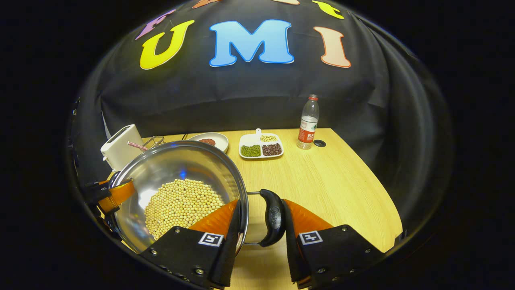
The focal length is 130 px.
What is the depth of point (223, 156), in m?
0.180
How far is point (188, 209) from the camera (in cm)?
17.0
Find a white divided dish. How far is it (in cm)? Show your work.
Location: (251, 139)
Endpoints: (239, 144), (280, 142)
Size in pixels = √((280 - 239)² + (144 - 142)²) = 41 px
Real size ≈ 15.9 cm
Distance from the camera = focal length × real size / size in pixels = 130 × 15.9 / 41 = 50.4 cm
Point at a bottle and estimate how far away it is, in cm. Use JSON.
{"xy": [310, 111], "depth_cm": 38.5}
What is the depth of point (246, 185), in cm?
33.7
